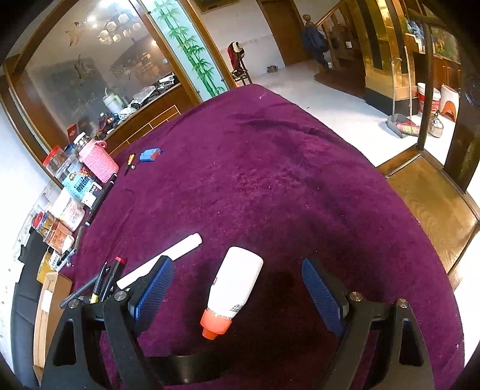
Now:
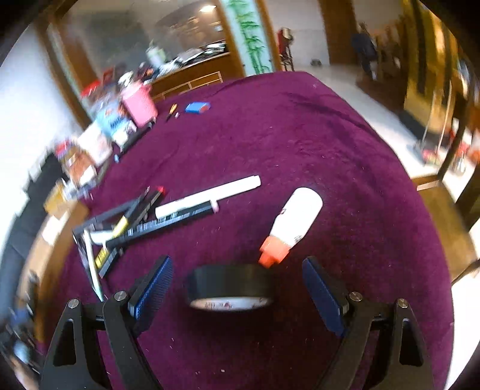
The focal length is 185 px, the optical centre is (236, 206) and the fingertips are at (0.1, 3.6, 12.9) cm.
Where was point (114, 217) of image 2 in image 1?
[90, 290]
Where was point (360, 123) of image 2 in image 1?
[312, 127]
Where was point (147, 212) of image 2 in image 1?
[112, 285]
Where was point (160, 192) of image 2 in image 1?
[119, 262]
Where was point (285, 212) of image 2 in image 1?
[217, 282]
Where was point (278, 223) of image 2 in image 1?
[213, 296]
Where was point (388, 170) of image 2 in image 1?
[350, 180]
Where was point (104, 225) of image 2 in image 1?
[83, 298]
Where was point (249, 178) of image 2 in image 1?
[189, 238]
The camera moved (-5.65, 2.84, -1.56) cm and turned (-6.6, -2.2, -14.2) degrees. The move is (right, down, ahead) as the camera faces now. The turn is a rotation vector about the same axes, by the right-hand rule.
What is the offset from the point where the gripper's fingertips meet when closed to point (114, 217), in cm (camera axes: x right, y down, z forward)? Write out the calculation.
Same point in image 1: (90, 290)
Lens distortion: too large to triangulate
Depth by eye ≈ 23.1 cm
Right of the camera ≈ -18.2 cm
Down from the camera ≈ 1.6 cm
Offset = (right, down, depth) − fingertips = (-18.2, 1.6, 23.1) − (0.1, 3.6, 12.9) = (-18.3, -2.0, 10.2) cm
If I closed now, would that point be between the fingertips? no
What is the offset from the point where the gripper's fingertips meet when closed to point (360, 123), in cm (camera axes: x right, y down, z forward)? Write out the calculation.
Same point in image 1: (312, 127)
Lens distortion: too large to triangulate
Depth by eye ≈ 21.1 cm
Right of the camera ≈ 18.6 cm
Down from the camera ≈ -12.6 cm
Offset = (right, down, depth) − fingertips = (18.6, -12.6, 21.1) − (0.1, 3.6, 12.9) = (18.5, -16.2, 8.2) cm
If I closed now, would that point be between the fingertips? no
